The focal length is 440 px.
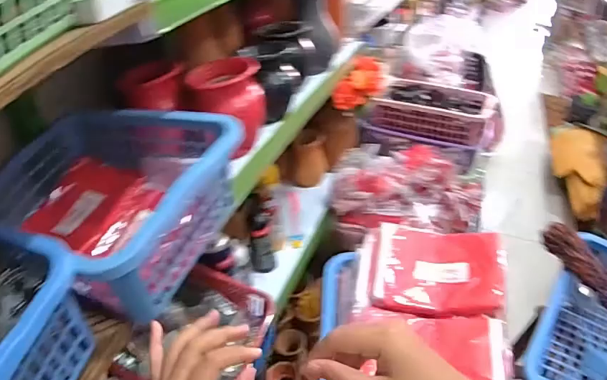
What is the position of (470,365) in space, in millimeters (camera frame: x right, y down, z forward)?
(270, 284, 638)

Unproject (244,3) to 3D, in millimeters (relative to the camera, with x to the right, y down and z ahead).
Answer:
(-142, -422, 929)

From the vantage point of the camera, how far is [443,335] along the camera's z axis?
28.12 inches

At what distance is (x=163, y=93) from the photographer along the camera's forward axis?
76.9 centimetres

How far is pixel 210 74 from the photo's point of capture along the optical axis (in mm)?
773

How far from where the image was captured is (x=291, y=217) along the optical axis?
1280mm

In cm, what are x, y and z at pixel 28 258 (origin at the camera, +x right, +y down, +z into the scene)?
(-31.8, 6.6, 42.8)

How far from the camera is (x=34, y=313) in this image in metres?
0.364

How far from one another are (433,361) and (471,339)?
1.448 ft

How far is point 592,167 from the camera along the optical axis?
6.118ft

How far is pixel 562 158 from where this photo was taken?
2.137 m

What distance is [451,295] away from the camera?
2.517 ft

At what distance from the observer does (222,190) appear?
63.6 centimetres

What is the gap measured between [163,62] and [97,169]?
0.239m

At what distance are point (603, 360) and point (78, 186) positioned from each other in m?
1.078

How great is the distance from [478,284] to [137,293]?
59.7 centimetres
